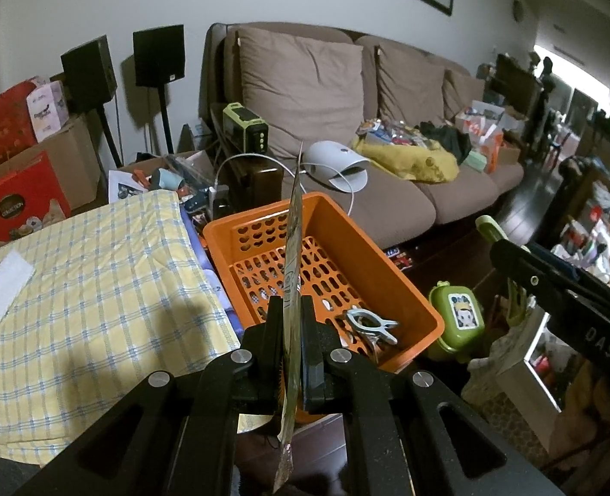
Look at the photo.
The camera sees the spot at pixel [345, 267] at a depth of 47.0 cm.
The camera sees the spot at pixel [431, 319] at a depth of 33.1 cm.
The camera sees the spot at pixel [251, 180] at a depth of 52.2 cm.
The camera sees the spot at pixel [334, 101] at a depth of 91.8 cm.
